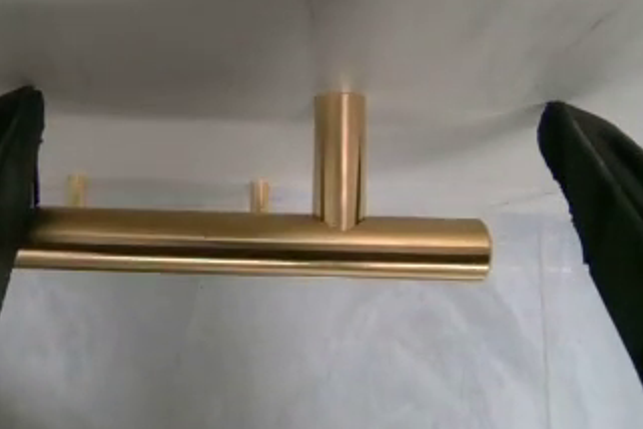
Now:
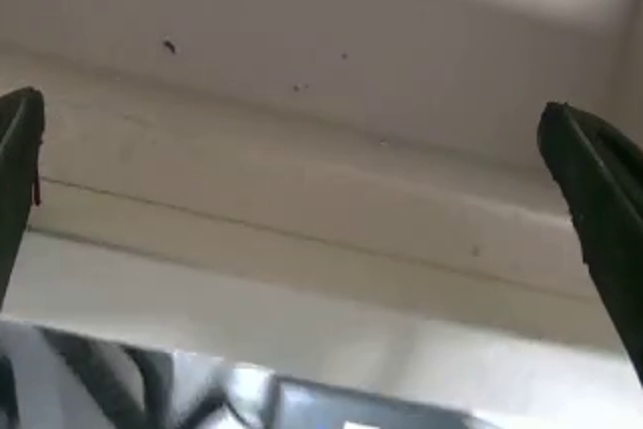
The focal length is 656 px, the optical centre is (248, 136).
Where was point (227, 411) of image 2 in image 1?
out of view
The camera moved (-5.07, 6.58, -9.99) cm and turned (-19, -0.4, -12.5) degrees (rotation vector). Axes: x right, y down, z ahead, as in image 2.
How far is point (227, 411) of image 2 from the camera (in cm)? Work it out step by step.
In image 1: out of view, so can't triangulate
Depth by eye ≈ 70.4 cm
